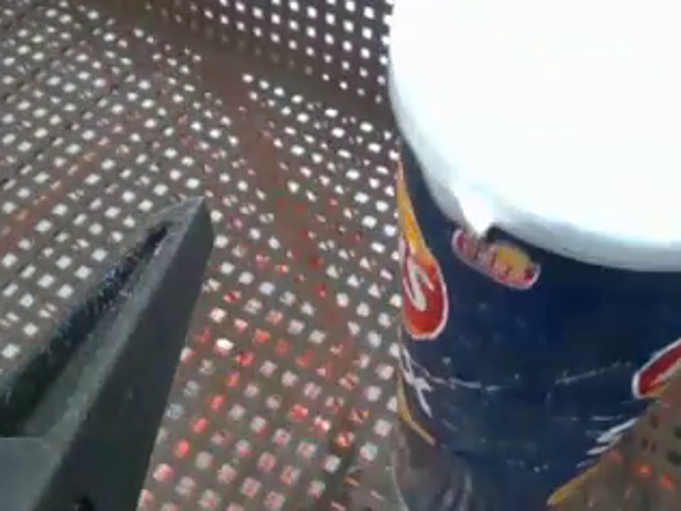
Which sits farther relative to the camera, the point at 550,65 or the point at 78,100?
the point at 78,100

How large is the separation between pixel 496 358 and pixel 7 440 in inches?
3.32

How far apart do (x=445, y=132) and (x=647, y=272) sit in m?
0.038

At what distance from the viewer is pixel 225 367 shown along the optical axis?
319 mm

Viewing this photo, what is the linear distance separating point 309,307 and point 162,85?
0.529ft

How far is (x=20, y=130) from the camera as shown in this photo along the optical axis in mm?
389

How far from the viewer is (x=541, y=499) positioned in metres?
0.203

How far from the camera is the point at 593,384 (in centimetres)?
13.3

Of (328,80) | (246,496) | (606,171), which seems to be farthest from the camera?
(328,80)

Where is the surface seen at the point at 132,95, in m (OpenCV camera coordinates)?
(-0.112, -0.086, 0.403)

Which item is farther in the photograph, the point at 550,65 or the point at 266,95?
the point at 266,95

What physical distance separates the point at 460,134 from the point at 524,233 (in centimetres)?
1.8

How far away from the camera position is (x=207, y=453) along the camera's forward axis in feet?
0.974

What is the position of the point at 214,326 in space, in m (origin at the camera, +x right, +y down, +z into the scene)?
(-0.056, 0.032, 0.328)

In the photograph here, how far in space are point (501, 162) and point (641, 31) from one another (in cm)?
3.8

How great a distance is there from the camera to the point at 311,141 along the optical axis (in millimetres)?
385

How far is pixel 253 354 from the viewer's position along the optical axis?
12.63 inches

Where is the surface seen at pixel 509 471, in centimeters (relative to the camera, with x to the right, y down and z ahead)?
(4.3, 5.6, 17.8)

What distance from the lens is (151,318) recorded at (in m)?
0.106

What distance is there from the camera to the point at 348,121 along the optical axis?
0.392m

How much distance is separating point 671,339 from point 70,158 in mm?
327

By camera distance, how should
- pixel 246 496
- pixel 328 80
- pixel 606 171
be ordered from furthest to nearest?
pixel 328 80 → pixel 246 496 → pixel 606 171

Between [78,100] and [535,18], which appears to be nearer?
[535,18]
